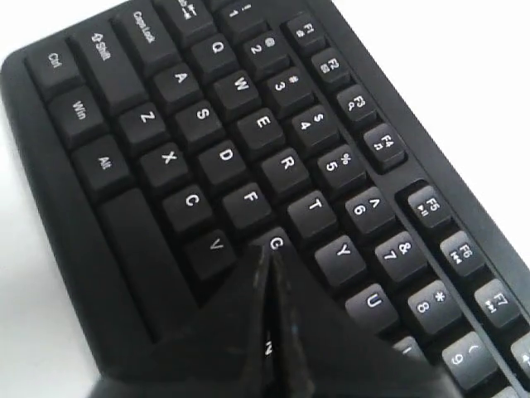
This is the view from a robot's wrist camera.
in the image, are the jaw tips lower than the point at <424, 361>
Nope.
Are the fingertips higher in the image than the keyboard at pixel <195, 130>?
Nope.
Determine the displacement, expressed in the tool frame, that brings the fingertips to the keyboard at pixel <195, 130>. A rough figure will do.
Left: 0.03 meters, up: 0.04 meters and forward: 0.05 meters.
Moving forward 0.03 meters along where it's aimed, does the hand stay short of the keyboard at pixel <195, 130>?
Yep.
